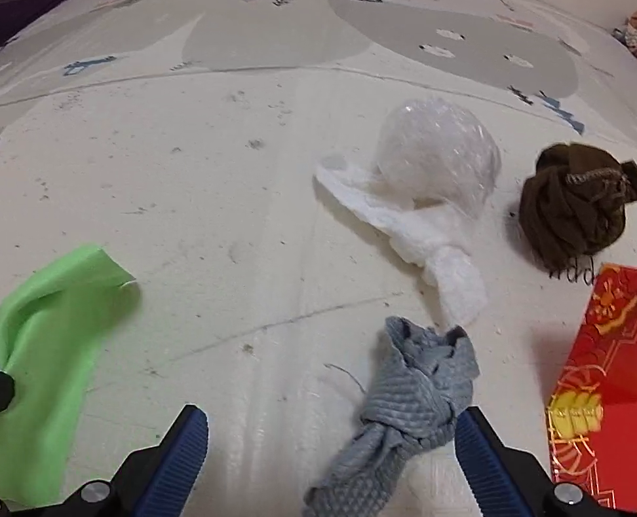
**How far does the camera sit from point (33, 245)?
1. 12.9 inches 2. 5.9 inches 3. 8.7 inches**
3. 8.7 inches

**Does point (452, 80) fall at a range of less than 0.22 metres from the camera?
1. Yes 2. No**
2. No

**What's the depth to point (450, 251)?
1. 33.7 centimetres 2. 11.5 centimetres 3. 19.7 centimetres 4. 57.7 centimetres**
3. 19.7 centimetres

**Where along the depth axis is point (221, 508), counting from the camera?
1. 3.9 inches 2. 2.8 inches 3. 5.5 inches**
3. 5.5 inches

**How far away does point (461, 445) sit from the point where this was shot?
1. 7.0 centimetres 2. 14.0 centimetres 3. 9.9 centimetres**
3. 9.9 centimetres

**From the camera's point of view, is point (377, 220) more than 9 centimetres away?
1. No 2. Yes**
2. Yes

